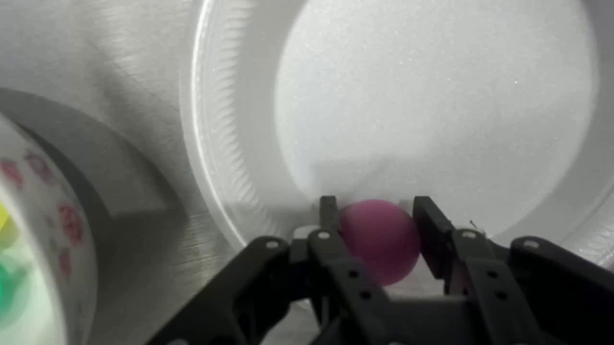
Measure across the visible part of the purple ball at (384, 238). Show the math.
Actual size ≈ 3.8 cm
Opposite edges: (352, 204), (412, 268)
Size in the image = √((412 − 352)² + (268 − 204)²) = 88 px
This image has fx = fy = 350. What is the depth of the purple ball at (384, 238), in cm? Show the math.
Distance from the camera = focal length × actual size / size in the image = 350 × 3.8 / 88 = 15.1 cm
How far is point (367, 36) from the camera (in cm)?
15.8
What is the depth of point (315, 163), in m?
0.17
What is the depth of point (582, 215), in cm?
19.2
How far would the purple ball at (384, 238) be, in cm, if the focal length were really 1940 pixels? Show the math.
Distance from the camera = focal length × actual size / size in the image = 1940 × 3.8 / 88 = 83.8 cm
